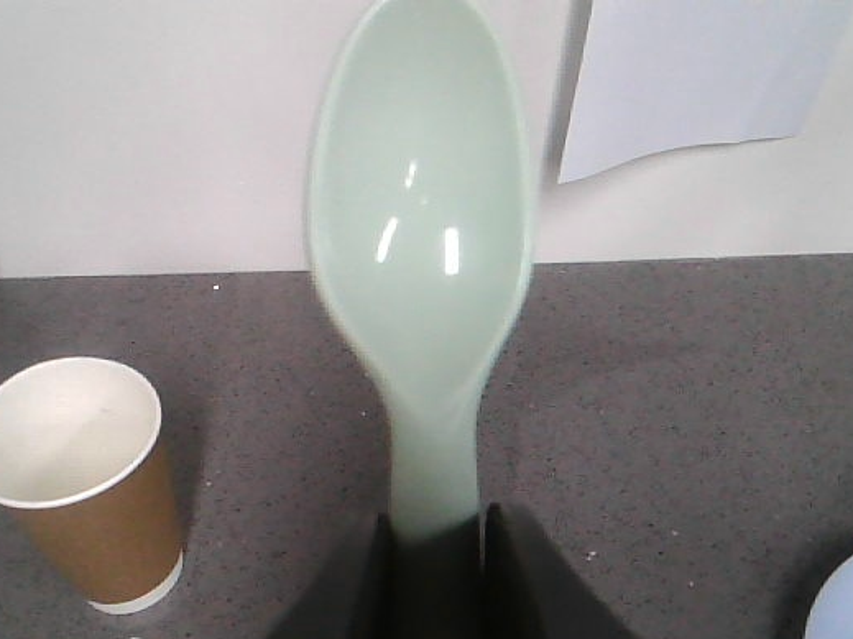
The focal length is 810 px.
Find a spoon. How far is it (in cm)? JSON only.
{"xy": [419, 196], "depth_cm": 14.3}
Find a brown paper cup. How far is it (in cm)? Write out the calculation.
Pixel: (61, 447)
Endpoints: (8, 381), (182, 554)
Span in the image = sqrt((182 - 8)^2 + (554 - 381)^2) = 245 px
Actual span ≈ 13.2 cm
Depth = focal length * actual span / span in the image = 810 * 13.2 / 245 = 43.6 cm
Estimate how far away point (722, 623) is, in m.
0.46
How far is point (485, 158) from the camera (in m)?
0.15
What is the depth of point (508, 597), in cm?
9.6
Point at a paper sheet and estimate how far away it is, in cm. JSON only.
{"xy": [677, 73], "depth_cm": 52.5}
